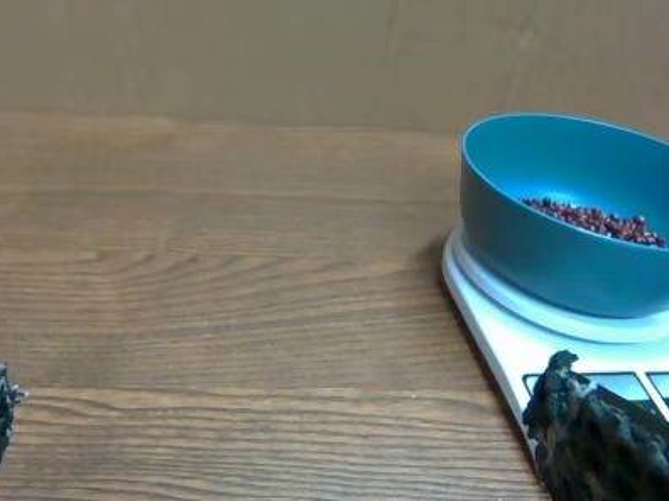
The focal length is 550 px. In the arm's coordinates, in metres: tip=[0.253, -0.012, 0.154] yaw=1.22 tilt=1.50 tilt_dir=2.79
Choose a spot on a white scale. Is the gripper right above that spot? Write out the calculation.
White scale: at (661, 358)
Where the gripper would land: below the image
Gap right in the image ≈ 0.230 m
Gap up in the image ≈ 0.158 m
Image right, in the arm's axes = (cos(yaw), sin(yaw)) = (cos(1.22), sin(1.22)) = (0.344, 0.939)
Image up, in the arm's axes = (-sin(yaw), cos(yaw)) = (-0.939, 0.344)
Move = gap right × image right + gap up × image up = 0.230 × (0.344, 0.939) + 0.158 × (-0.939, 0.344) = (-0.069, 0.270) m
Goal = tip + move = (0.253, -0.012) + (-0.069, 0.270) = (0.184, 0.258) m
Length of the move = √((-0.069)² + 0.270²) = 0.279 m
Lined up (within 0.02 m)? 0.279 ≥ 0.02, so no
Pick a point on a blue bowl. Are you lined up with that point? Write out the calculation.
Blue bowl: at (583, 162)
Where the gripper would land: below the image
Gap right in the image ≈ 0.233 m
Gap up in the image ≈ 0.299 m
Image right, in the arm's axes = (cos(yaw), sin(yaw)) = (cos(1.22), sin(1.22)) = (0.344, 0.939)
Image up, in the arm's axes = (-sin(yaw), cos(yaw)) = (-0.939, 0.344)
Move = gap right × image right + gap up × image up = 0.233 × (0.344, 0.939) + 0.299 × (-0.939, 0.344) = (-0.201, 0.322) m
Goal = tip + move = (0.253, -0.012) + (-0.201, 0.322) = (0.052, 0.310) m
Length of the move = √((-0.201)² + 0.322²) = 0.380 m
Lined up (within 0.02 m)? 0.380 ≥ 0.02, so no
